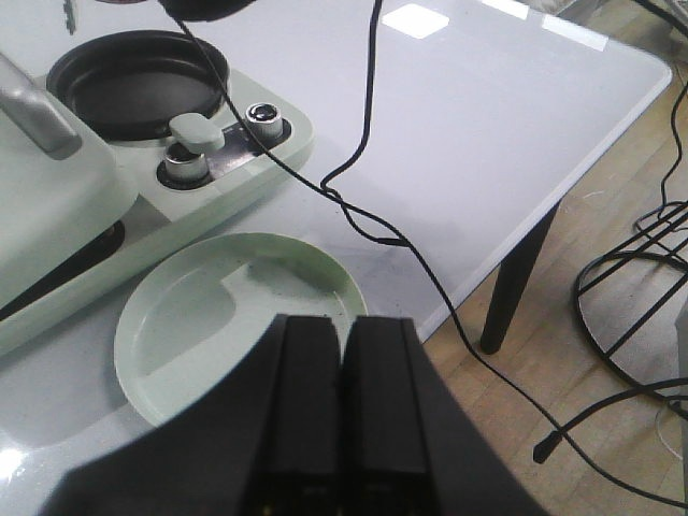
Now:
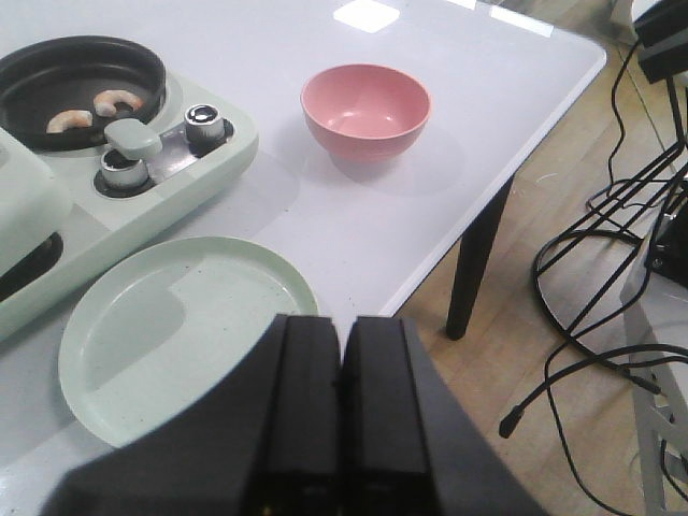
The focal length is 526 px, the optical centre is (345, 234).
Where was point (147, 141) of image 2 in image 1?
[210, 136]
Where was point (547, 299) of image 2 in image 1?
[587, 320]
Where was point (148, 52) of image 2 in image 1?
[213, 49]
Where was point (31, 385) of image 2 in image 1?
[86, 365]
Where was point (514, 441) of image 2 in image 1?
[546, 465]
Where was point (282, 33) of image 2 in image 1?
[340, 36]
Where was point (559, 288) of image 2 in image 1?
[600, 310]
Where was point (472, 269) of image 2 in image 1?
[513, 283]
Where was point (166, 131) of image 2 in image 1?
[226, 127]
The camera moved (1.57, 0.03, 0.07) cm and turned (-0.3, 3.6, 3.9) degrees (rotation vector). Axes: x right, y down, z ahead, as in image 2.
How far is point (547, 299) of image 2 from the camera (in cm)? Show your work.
In image 1: (587, 320)
Lens distortion: small
Corrected for the turn = (587, 320) rotated by (0.3, -3.6, -3.9) degrees = (553, 300)
Disparity in x = 553 - 547 = 6 px, too small to triangulate
Depth ≈ 144.0 cm
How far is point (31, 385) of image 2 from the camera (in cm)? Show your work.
In image 1: (86, 365)
Lens distortion: small
Corrected for the turn = (86, 365) rotated by (0.3, -3.6, -3.9) degrees = (54, 385)
Disparity in x = 54 - 31 = 23 px
Pixels from centre = 54 - 345 = -291 px
Depth = (focal length * move right - pixels from centre * move ahead) / disparity = (526 * 1.57 - (-291) * 0.07) / 23 = (825.82 - (-20.37)) / 23 = 846.19 / 23 = 36.8 cm
